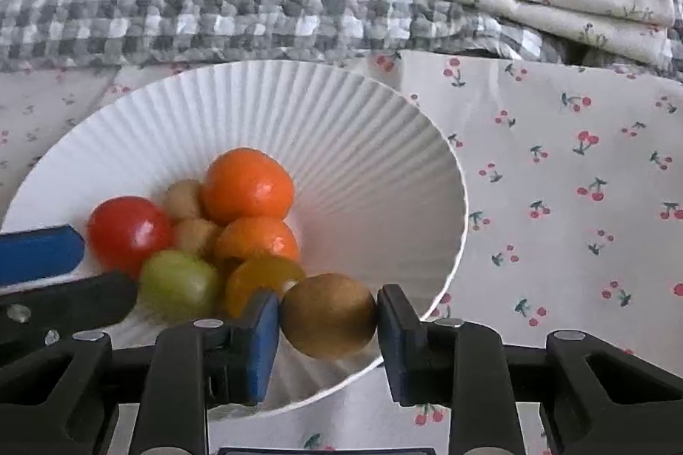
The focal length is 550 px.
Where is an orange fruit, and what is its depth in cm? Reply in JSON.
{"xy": [243, 184], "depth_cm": 24.6}
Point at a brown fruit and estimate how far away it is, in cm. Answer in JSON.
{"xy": [329, 310], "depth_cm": 13.1}
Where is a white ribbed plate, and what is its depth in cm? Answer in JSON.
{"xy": [378, 210], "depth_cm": 24.9}
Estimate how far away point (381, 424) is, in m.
0.193
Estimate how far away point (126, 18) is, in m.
0.402
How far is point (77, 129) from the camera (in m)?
0.285
